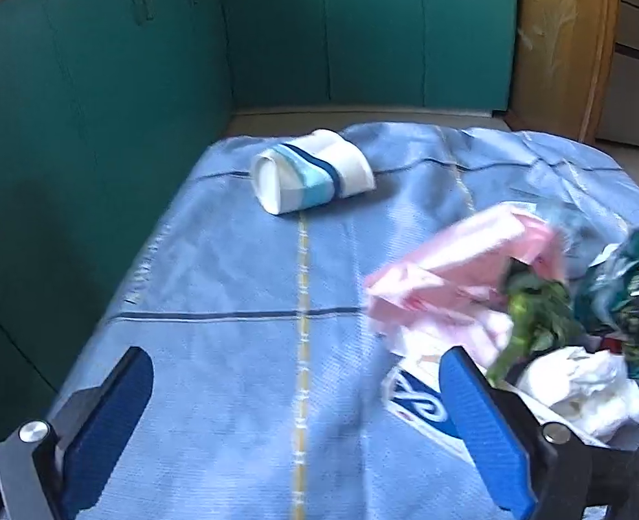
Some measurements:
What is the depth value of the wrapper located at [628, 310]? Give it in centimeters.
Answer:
I'd estimate 15.8 cm.
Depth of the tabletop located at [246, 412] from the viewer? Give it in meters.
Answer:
I'd say 0.205 m.
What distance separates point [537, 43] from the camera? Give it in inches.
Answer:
About 49.3 in.
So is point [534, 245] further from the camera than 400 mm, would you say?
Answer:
no
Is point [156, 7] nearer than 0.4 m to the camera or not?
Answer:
no
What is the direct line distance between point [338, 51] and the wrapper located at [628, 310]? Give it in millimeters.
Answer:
Close to 1628 mm.
